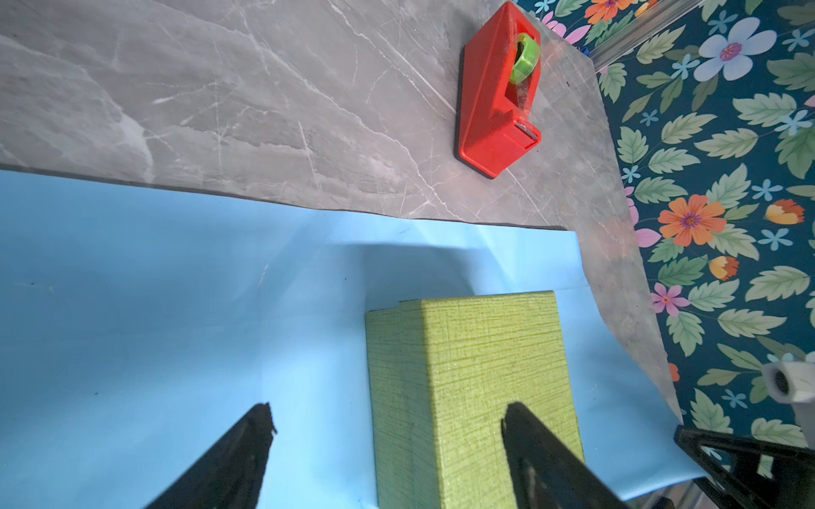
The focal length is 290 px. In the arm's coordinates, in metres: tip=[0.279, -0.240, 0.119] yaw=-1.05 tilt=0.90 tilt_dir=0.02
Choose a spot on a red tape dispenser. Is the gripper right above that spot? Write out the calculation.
Red tape dispenser: pixel (499, 135)
Where the gripper would land: (300, 386)
Error right in the image ≈ 0.154 m
Error up in the image ≈ 0.206 m
Image right, in the arm's axes = (cos(yaw), sin(yaw)) = (cos(-1.05), sin(-1.05)) = (0.498, -0.867)
Image up, in the arm's axes = (-sin(yaw), cos(yaw)) = (0.867, 0.498)
Move = error right · image right + error up · image up = 0.154 · (0.498, -0.867) + 0.206 · (0.867, 0.498) = (0.255, -0.031) m
New position = tip + move = (0.279, -0.240) + (0.255, -0.031) = (0.534, -0.271) m
Length of the move = √(0.255² + (-0.031)²) = 0.257 m
Lined up (within 0.02 m)? 0.257 ≥ 0.02, so no
